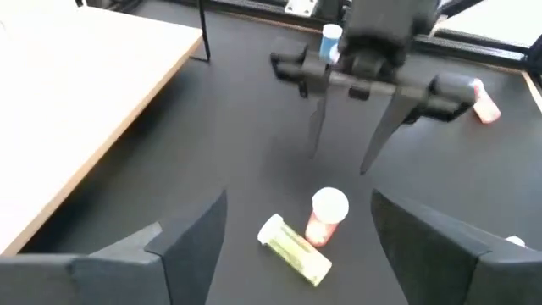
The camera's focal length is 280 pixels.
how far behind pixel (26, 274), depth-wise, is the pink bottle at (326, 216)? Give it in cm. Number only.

17.0

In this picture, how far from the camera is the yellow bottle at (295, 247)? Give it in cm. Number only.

23.2

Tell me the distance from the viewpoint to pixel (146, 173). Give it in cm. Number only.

28.2

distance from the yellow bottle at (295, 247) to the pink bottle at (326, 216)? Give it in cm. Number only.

4.7

